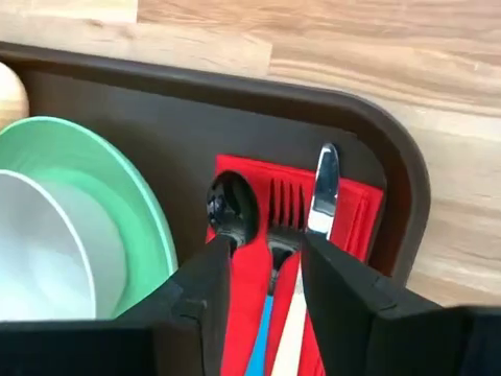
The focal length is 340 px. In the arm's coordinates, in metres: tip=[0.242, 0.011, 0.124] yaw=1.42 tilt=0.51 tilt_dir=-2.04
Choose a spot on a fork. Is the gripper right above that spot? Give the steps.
Fork: at (282, 204)
Going straight down, the gripper lands at: (339, 182)
Error right in the image ≈ -0.038 m
Error up in the image ≈ -0.019 m
Image right, in the arm's axes = (cos(yaw), sin(yaw)) = (cos(1.42), sin(1.42)) = (0.150, 0.989)
Image up, in the arm's axes = (-sin(yaw), cos(yaw)) = (-0.989, 0.150)
Move = error right × image right + error up × image up = -0.038 × (0.150, 0.989) + (-0.019) × (-0.989, 0.150) = (0.013, -0.040) m
Goal = tip + move = (0.242, 0.011) + (0.013, -0.040) = (0.255, -0.029) m
Length of the move = √(0.013² + (-0.040)²) = 0.042 m
Lined up (within 0.02 m)? 0.042 ≥ 0.02, so no
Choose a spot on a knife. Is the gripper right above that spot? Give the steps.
Knife: at (323, 188)
Going straight down, the gripper lands at: (339, 182)
Error right in the image ≈ -0.010 m
Error up in the image ≈ -0.005 m
Image right, in the arm's axes = (cos(yaw), sin(yaw)) = (cos(1.42), sin(1.42)) = (0.150, 0.989)
Image up, in the arm's axes = (-sin(yaw), cos(yaw)) = (-0.989, 0.150)
Move = error right × image right + error up × image up = -0.010 × (0.150, 0.989) + (-0.005) × (-0.989, 0.150) = (0.003, -0.011) m
Goal = tip + move = (0.242, 0.011) + (0.003, -0.011) = (0.245, 0.000) m
Length of the move = √(0.003² + (-0.011)²) = 0.011 m
Lined up (within 0.02 m)? 0.011 < 0.02, so yes
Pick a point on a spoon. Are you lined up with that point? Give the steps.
Spoon: at (231, 204)
Going straight down, the gripper lands at: (339, 182)
Error right in the image ≈ -0.068 m
Error up in the image ≈ -0.017 m
Image right, in the arm's axes = (cos(yaw), sin(yaw)) = (cos(1.42), sin(1.42)) = (0.150, 0.989)
Image up, in the arm's axes = (-sin(yaw), cos(yaw)) = (-0.989, 0.150)
Move = error right × image right + error up × image up = -0.068 × (0.150, 0.989) + (-0.017) × (-0.989, 0.150) = (0.007, -0.070) m
Goal = tip + move = (0.242, 0.011) + (0.007, -0.070) = (0.249, -0.059) m
Length of the move = √(0.007² + (-0.070)²) = 0.070 m
Lined up (within 0.02 m)? 0.070 ≥ 0.02, so no
